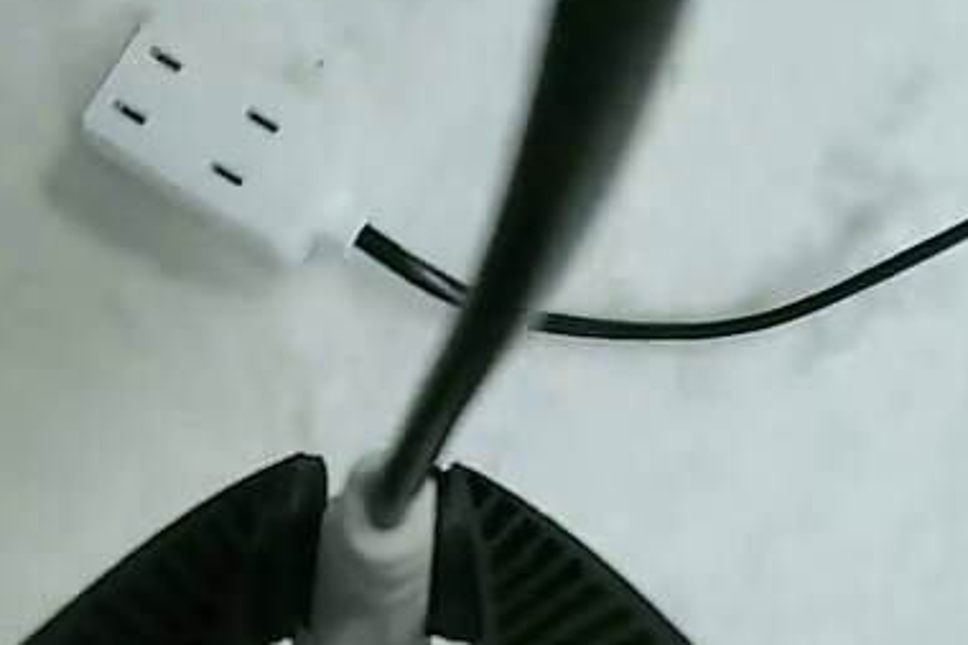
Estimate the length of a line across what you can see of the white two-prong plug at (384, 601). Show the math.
True span: about 1.2 cm
Edges: (316, 588), (426, 610)
Apparent span = sqrt((426 - 316)^2 + (610 - 588)^2) = 112 px
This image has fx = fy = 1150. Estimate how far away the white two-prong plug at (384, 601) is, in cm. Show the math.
Depth = focal length * true span / apparent span = 1150 * 1.2 / 112 = 12.3 cm
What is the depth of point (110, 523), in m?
0.220
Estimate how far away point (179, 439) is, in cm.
22.2
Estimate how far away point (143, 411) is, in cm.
22.3
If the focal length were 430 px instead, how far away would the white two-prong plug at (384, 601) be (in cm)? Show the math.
Depth = focal length * true span / apparent span = 430 * 1.2 / 112 = 4.6 cm
